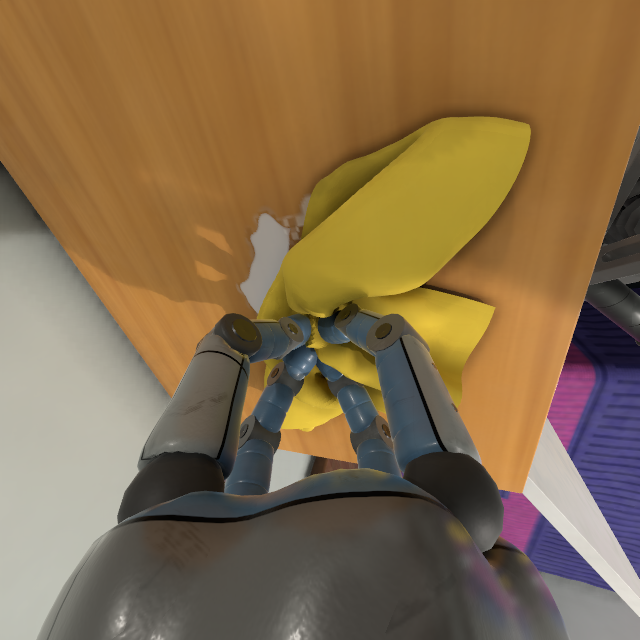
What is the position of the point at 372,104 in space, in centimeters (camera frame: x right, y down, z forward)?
(2.1, -8.5, 9.3)

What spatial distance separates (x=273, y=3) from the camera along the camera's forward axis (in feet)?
0.29

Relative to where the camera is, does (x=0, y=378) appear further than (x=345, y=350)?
Yes

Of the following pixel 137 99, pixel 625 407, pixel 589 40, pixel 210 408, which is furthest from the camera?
pixel 625 407

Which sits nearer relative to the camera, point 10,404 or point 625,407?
point 10,404

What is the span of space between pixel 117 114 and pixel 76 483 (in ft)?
0.96

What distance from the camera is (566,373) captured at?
1.981 feet

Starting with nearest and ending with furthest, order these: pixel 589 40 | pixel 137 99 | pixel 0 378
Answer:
1. pixel 589 40
2. pixel 137 99
3. pixel 0 378

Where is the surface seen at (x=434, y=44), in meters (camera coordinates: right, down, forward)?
(0.039, -0.094, 0.081)

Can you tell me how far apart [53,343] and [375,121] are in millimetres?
291

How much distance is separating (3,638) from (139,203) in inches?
12.90

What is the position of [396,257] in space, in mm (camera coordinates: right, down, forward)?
(27, -22, 82)

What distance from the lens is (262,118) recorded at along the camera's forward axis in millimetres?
107

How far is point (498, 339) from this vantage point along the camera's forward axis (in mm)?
126

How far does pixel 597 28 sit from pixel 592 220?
5.7cm

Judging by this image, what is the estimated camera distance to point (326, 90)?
9.5 centimetres

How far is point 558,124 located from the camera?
8.2 cm

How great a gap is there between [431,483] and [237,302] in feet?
0.51

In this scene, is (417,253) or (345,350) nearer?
(417,253)

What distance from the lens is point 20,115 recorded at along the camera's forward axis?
0.471ft

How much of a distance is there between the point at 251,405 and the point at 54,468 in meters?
0.17

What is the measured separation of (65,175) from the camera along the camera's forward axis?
0.513 ft

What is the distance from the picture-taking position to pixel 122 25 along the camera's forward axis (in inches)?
4.13
